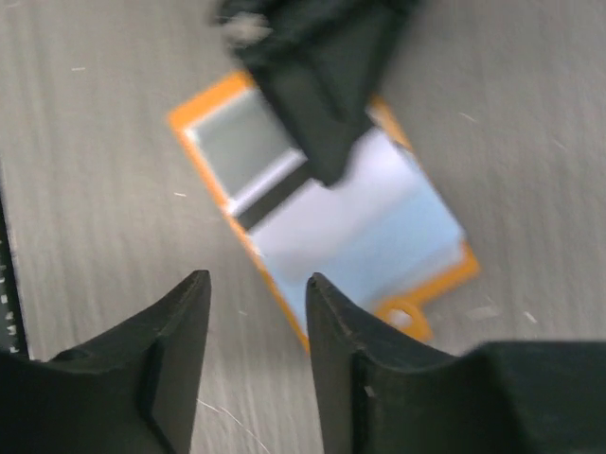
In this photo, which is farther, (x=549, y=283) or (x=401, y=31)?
(x=549, y=283)

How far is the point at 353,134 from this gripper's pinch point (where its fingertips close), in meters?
0.088

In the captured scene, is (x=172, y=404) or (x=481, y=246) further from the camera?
(x=481, y=246)

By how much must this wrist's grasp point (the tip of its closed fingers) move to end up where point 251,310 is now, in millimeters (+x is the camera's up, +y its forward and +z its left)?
(-28, 83, 12)

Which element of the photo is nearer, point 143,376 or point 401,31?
point 143,376

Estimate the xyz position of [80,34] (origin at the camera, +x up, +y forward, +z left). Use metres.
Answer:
(0.110, 0.222, 0.127)

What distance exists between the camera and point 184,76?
8.81 inches

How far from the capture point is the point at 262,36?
0.147 m

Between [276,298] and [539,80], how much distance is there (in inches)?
7.15

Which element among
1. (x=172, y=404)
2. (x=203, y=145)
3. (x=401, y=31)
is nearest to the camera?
(x=172, y=404)

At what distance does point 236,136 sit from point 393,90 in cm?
8.8

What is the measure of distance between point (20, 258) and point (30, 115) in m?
0.085

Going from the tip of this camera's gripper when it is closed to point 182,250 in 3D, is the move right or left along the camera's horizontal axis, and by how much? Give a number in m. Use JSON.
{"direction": "left", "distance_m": 0.052}

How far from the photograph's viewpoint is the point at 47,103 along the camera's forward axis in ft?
0.733

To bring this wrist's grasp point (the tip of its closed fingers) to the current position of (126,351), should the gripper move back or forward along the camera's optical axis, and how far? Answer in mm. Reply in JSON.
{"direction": "back", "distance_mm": 74}

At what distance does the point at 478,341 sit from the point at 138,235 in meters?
0.200

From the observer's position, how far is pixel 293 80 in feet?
0.568

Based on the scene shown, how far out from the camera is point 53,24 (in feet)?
0.726

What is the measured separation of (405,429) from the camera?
54 millimetres

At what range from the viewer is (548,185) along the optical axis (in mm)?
230

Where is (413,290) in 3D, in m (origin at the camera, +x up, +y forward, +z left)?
(-0.034, 0.223, -0.058)

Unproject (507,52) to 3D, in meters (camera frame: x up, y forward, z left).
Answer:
(0.092, 0.226, -0.107)

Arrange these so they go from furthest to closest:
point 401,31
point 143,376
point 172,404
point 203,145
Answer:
point 203,145 > point 401,31 > point 172,404 > point 143,376

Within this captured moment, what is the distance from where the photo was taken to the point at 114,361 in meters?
0.065

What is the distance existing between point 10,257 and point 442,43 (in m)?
0.274

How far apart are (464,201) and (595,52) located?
100mm

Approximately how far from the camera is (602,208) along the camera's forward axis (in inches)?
9.09
